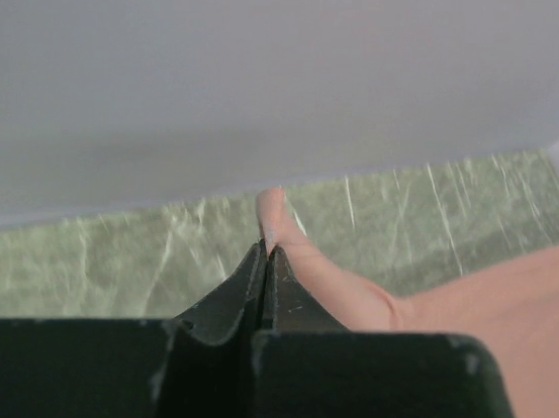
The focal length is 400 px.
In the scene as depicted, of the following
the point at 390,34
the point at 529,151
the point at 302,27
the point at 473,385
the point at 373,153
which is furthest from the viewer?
the point at 529,151

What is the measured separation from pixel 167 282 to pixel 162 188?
0.260 feet

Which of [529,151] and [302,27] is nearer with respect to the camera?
[302,27]

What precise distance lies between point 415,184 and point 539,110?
197 millimetres

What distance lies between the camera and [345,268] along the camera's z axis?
408 mm

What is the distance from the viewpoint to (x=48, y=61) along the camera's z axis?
7.29 inches

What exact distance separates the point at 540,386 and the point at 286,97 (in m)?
0.465

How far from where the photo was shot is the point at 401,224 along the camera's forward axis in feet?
1.546

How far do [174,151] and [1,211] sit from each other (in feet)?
0.429

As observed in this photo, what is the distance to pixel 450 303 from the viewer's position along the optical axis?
0.448m

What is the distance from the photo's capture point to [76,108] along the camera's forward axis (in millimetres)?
219

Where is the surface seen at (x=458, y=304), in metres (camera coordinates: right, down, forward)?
(0.207, 0.111, 0.453)

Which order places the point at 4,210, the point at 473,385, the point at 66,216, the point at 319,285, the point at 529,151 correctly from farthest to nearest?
the point at 529,151 > the point at 319,285 > the point at 66,216 > the point at 4,210 > the point at 473,385

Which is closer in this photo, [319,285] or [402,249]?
[319,285]

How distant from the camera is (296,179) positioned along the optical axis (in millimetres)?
424

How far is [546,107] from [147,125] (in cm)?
52.0

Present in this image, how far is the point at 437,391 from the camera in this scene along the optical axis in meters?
0.030

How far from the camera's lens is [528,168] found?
65.7 cm

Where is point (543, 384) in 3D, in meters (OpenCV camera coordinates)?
(0.321, 0.213, 0.472)

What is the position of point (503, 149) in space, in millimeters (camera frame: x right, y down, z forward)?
(365, -96, 633)

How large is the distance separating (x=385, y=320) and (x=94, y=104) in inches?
12.85

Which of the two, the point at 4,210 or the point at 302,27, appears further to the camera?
the point at 4,210

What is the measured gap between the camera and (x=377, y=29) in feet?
0.817
